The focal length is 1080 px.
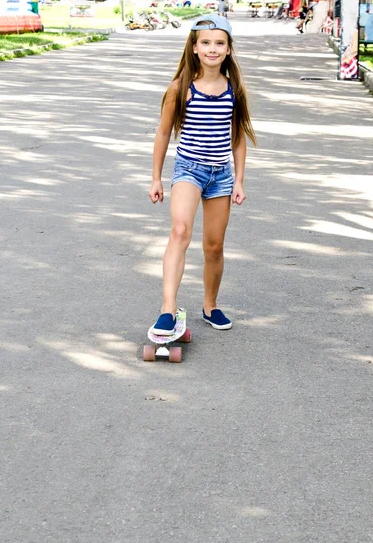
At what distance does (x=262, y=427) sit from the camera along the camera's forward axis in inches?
170

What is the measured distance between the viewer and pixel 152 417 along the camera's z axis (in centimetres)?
440

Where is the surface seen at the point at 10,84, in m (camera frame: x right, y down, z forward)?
(-3.26, -3.47, 20.02)

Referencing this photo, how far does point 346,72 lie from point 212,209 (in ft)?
57.0

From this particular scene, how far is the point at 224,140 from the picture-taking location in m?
5.27

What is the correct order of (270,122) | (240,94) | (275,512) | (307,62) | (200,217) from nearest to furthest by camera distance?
(275,512) < (240,94) < (200,217) < (270,122) < (307,62)

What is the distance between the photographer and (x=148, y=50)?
1286 inches

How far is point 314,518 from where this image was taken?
3.52 m

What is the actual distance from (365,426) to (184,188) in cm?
155

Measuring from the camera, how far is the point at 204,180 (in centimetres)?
532

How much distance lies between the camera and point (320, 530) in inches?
135

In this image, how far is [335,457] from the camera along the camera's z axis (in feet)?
13.2

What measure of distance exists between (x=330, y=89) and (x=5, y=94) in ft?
20.0

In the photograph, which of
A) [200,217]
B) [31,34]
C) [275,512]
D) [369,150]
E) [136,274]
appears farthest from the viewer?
[31,34]

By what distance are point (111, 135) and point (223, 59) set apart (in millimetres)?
8231

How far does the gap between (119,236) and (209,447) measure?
3801mm

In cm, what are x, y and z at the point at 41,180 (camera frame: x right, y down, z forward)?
(-135, -85, 1007)

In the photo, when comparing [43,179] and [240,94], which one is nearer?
[240,94]

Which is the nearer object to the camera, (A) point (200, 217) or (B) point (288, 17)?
(A) point (200, 217)

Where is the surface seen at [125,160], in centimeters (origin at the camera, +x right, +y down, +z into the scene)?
(-64, -116, 1127)

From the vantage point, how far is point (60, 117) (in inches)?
593

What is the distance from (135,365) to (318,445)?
1.20 m

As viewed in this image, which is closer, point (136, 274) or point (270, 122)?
point (136, 274)
